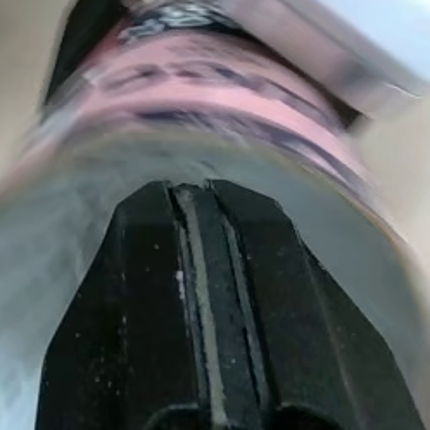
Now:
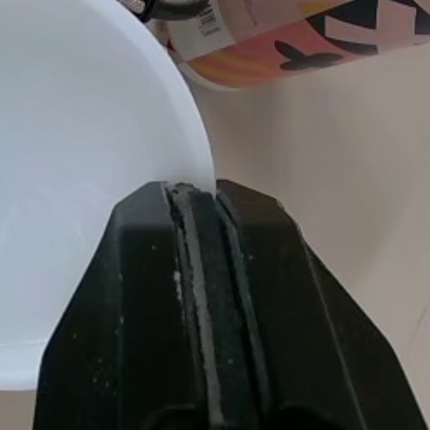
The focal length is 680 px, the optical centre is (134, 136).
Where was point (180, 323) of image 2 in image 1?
on the gripper
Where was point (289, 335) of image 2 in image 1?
on the gripper
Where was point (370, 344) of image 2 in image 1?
on the gripper
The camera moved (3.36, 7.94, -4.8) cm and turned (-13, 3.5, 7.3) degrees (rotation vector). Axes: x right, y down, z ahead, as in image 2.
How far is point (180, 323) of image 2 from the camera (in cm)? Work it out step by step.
In image 1: it moves with the camera, so can't triangulate
Depth by eye ≈ 6.3 cm
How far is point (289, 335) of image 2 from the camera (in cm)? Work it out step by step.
In image 1: it moves with the camera, so can't triangulate
Depth by eye ≈ 6.2 cm
